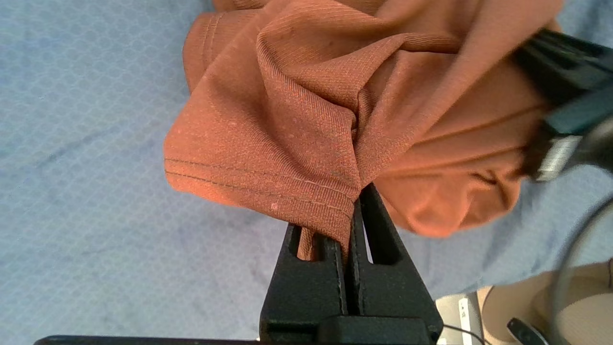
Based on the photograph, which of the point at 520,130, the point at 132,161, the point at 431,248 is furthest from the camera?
the point at 431,248

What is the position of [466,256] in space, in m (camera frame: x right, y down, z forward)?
(0.150, 0.076, 0.291)

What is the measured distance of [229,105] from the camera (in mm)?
120

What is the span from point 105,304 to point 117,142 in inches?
5.41

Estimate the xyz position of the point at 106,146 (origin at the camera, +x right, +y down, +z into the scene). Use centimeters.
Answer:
(-13.5, -2.0, 20.8)

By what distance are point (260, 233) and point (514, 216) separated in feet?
0.739

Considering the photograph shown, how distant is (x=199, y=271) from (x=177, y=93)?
140 mm

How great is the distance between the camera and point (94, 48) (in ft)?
0.618

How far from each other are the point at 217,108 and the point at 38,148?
0.164m

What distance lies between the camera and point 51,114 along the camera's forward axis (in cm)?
19.6

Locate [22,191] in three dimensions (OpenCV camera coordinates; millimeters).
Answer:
(-192, 11, 209)

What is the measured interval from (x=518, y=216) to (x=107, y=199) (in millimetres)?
339

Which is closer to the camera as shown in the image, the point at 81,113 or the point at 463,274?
the point at 81,113

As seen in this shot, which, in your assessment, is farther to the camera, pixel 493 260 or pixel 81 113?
pixel 493 260

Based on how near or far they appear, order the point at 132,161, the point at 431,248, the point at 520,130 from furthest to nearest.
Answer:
the point at 431,248, the point at 132,161, the point at 520,130

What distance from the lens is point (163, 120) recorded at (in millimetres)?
209

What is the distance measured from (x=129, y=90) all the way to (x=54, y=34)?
4.8cm

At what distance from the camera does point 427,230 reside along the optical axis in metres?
0.204

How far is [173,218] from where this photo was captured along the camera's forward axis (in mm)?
233

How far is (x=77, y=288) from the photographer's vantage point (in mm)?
239

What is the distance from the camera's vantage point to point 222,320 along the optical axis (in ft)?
0.903

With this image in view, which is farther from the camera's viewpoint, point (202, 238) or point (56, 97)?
point (202, 238)

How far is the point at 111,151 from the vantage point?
210mm
